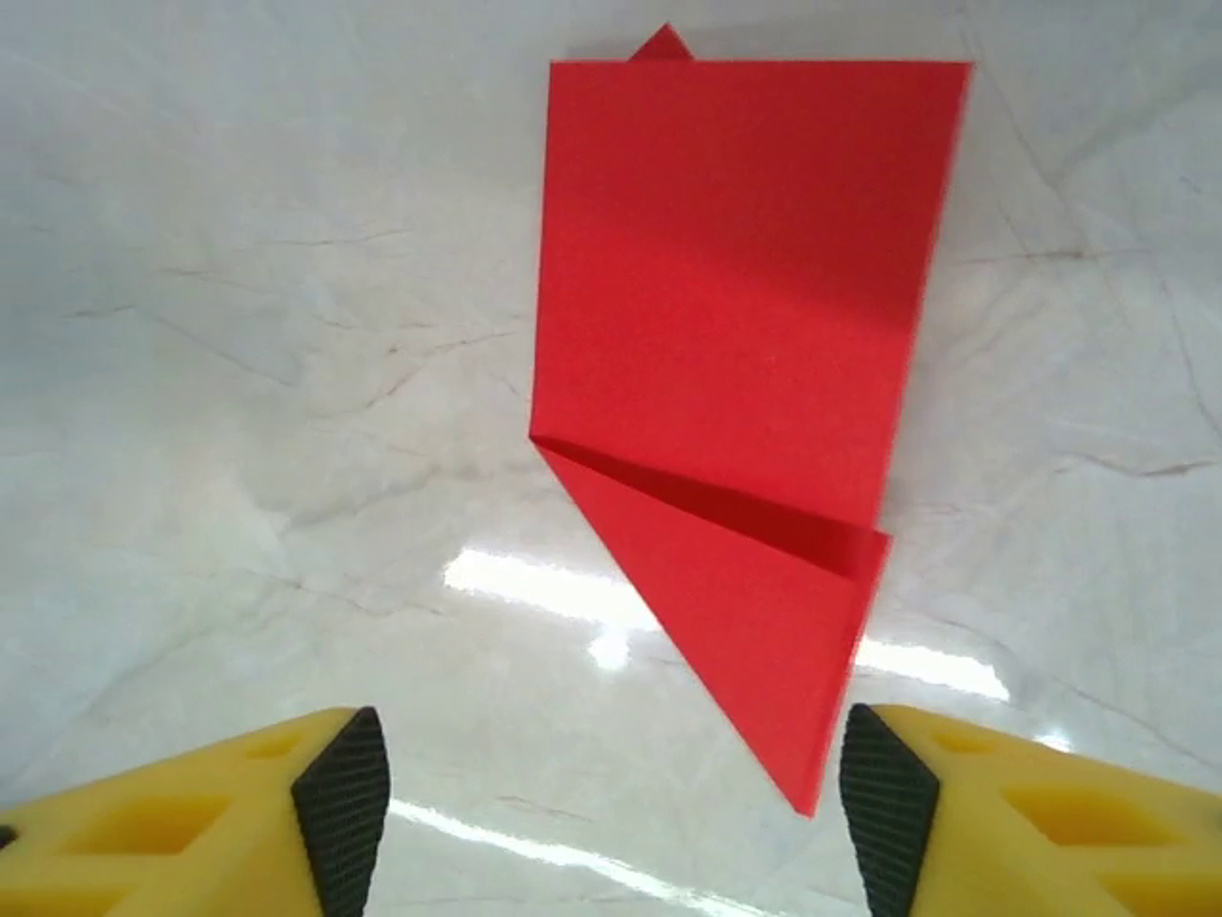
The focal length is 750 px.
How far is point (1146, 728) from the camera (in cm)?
18.4
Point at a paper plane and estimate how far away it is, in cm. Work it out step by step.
Pixel: (726, 325)
Edges: (533, 378), (892, 440)
Size in pixels = √((892 − 533)² + (440 − 378)²) = 364 px
True size ≈ 9.3 cm
Distance from the camera = focal length × true size ÷ size in pixels = 750 × 9.3 ÷ 364 = 19.2 cm
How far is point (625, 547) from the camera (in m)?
0.209
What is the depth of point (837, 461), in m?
0.185
